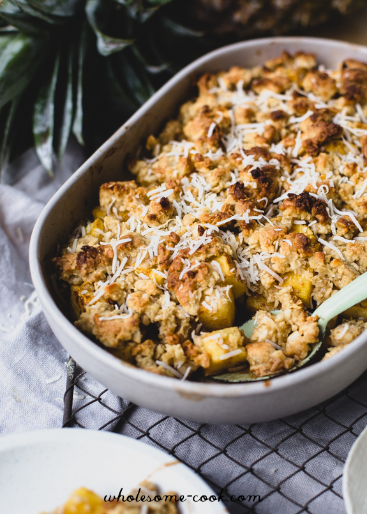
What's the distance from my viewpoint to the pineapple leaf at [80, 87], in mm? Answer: roughly 590 mm
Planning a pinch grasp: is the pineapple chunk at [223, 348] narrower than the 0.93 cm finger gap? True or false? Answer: false
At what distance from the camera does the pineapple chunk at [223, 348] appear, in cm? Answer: roughly 41.5 cm
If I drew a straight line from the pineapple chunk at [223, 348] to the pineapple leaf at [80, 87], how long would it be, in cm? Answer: roughly 28.1 cm
